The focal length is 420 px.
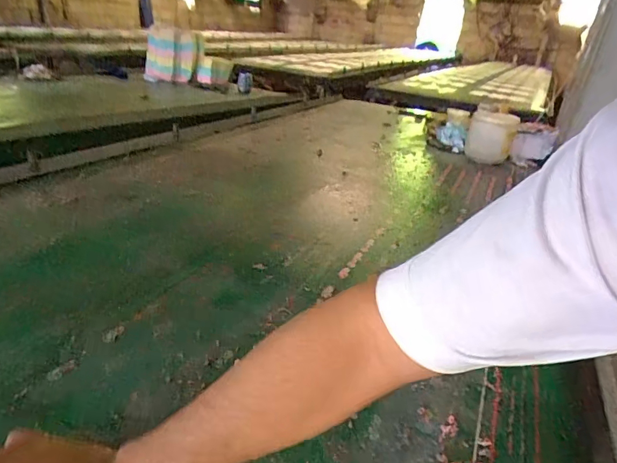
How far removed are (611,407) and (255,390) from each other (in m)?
0.422

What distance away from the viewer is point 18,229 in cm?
79.0

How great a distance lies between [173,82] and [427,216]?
2.193 metres

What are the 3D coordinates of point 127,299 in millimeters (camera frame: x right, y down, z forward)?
(-269, 100, 625)

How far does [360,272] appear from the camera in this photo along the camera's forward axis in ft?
2.553

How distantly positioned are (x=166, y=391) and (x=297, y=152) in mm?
1052

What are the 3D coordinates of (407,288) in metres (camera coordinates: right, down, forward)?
(0.067, 0.039, 0.287)

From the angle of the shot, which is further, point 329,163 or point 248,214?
point 329,163

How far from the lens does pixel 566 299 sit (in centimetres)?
23.6

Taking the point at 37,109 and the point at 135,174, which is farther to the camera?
the point at 37,109

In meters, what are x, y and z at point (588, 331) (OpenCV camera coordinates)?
(0.166, 0.059, 0.249)

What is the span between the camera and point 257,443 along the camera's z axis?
0.324 metres

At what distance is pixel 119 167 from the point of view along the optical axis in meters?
1.075

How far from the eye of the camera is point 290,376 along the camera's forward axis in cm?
31.1

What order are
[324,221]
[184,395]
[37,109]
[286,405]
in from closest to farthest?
1. [286,405]
2. [184,395]
3. [324,221]
4. [37,109]

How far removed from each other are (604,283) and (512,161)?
152.3 cm

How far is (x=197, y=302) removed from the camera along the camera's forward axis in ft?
2.062

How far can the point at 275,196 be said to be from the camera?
103.8cm

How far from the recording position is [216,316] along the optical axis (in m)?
0.618

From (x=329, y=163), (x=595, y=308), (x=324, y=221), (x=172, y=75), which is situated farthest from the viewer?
(x=172, y=75)

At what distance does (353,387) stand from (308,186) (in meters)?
0.836

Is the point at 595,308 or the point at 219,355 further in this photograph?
the point at 219,355

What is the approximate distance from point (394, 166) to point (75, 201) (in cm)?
93.8
